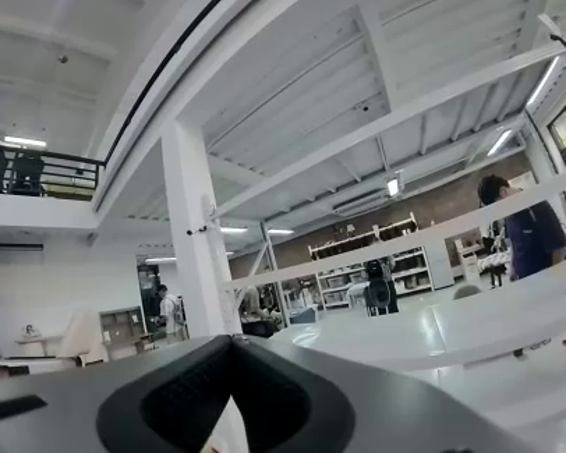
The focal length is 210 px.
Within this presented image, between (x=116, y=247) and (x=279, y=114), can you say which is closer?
(x=279, y=114)

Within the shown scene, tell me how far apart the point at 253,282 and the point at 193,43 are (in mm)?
1557

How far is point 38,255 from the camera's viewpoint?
2.13 metres

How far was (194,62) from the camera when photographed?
1196 millimetres

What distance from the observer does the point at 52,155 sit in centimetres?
213.4

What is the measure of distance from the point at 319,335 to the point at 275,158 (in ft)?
7.24

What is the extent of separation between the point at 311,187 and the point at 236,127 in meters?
1.23

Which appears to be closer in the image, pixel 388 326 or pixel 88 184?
pixel 388 326

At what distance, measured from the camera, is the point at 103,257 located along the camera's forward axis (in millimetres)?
3202

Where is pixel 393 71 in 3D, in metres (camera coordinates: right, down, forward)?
(0.984, -1.269, 1.525)

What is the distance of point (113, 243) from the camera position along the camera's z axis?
3.45m

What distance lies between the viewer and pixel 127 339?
3.08m

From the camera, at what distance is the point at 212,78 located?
3.615ft

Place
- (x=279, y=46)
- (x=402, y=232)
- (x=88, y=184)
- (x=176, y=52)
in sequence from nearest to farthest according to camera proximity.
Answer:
(x=279, y=46), (x=176, y=52), (x=88, y=184), (x=402, y=232)

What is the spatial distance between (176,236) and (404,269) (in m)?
5.43

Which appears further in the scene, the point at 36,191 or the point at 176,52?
the point at 36,191

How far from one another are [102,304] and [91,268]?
757 millimetres

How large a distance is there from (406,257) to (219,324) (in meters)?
5.19

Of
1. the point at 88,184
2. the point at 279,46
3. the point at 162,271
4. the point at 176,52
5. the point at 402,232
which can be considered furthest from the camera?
the point at 402,232

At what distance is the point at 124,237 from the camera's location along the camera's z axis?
3667mm

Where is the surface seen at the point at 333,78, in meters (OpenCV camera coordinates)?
(0.506, -1.307, 1.717)

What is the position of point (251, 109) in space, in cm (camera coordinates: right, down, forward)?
(-25.1, -108.8, 181.0)

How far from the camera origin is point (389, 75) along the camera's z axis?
1.57 meters
